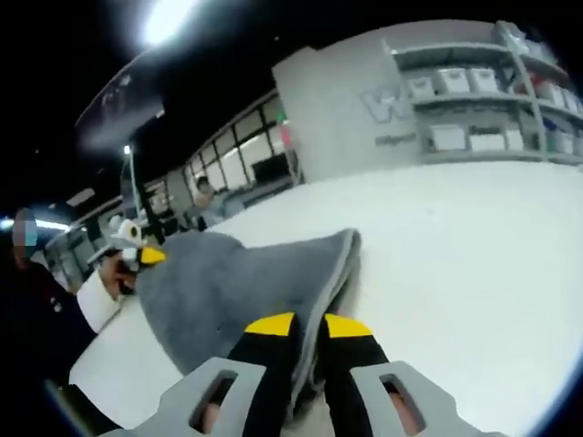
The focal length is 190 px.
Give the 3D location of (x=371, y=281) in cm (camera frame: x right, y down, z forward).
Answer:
(6.3, 5.1, 16.9)

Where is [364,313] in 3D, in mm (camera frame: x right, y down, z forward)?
(48, 68, 136)

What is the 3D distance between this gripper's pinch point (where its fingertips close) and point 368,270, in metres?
0.081

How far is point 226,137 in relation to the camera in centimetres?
431.0

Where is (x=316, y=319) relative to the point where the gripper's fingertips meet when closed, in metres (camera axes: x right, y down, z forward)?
(-0.004, -0.003, -0.027)

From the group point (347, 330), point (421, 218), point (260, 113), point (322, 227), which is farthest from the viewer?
point (260, 113)

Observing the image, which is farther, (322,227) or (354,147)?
(354,147)

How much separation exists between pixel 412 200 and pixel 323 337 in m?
0.340

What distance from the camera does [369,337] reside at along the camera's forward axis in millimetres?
84

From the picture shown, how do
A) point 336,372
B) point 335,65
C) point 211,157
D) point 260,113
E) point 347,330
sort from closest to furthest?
point 336,372
point 347,330
point 335,65
point 260,113
point 211,157

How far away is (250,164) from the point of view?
4.229 m

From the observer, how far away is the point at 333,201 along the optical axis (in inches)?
19.89

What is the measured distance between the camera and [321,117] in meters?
2.352

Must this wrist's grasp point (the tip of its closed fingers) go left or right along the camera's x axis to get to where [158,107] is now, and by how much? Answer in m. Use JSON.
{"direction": "left", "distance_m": 0.458}

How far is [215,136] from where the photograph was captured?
4.427 m

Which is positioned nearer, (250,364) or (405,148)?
(250,364)

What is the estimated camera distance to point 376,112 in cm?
205.3

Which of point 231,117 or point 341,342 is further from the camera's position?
point 231,117

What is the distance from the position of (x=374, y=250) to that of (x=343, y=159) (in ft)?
8.318

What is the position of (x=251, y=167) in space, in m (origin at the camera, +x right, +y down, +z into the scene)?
(-1.126, -1.312, 3.984)

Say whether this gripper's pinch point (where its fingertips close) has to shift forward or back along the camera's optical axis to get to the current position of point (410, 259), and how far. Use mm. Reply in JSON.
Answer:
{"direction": "forward", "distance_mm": 50}

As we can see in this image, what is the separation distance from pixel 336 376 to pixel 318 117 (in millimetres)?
2792

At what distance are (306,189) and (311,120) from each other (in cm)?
204.7

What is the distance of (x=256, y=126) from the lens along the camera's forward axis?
3.729m

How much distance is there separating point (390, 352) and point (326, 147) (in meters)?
2.705

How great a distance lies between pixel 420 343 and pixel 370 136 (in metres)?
2.622

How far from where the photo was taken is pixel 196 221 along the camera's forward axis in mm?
3035
